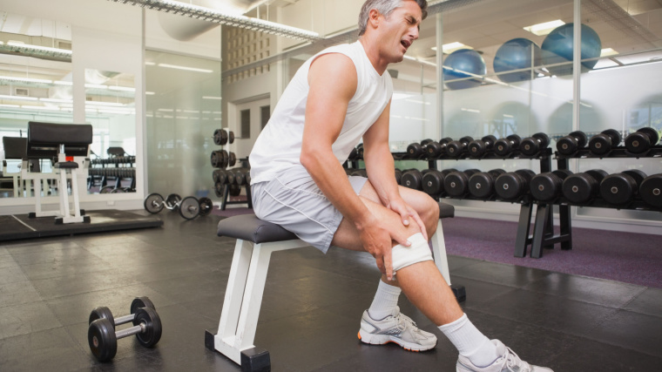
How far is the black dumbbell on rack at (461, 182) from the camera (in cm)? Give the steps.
Edge pixels: (446, 195), (478, 170)
Real span ~ 30.8 cm
Apparent span = sqrt((478 - 446)**2 + (195 - 170)**2) = 41 px
Focal length ~ 440 px
Distance from the camera = focal length * real span / apparent span = 440 * 30.8 / 41 = 330.5 cm
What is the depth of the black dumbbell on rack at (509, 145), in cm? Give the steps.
Edge pixels: (493, 149), (521, 140)
Real span ~ 23.1 cm
Apparent span = sqrt((521 - 493)**2 + (149 - 140)**2) = 29 px
Distance from the camera = focal length * real span / apparent span = 440 * 23.1 / 29 = 350.5 cm
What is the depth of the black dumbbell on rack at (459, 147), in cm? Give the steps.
Edge pixels: (444, 150), (473, 140)
Real span ~ 26.2 cm
Apparent span = sqrt((473 - 444)**2 + (150 - 140)**2) = 31 px
Distance from the camera = focal length * real span / apparent span = 440 * 26.2 / 31 = 371.9 cm
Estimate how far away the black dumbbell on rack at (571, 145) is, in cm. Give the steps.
Edge pixels: (556, 151), (586, 136)
Real span ~ 23.2 cm
Apparent span = sqrt((586 - 556)**2 + (151 - 136)**2) = 34 px
Distance from the camera = focal length * real span / apparent span = 440 * 23.2 / 34 = 300.2 cm
